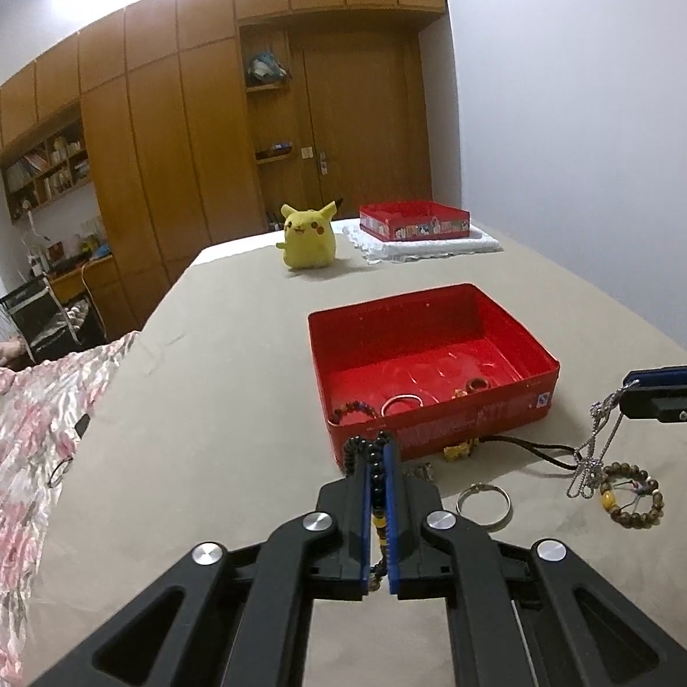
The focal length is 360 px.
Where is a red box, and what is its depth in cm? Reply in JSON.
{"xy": [422, 343], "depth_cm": 51.2}
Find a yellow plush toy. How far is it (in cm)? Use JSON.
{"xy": [306, 233], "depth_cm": 74.7}
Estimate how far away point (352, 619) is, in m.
0.21
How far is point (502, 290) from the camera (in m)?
0.65
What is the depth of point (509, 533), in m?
0.26
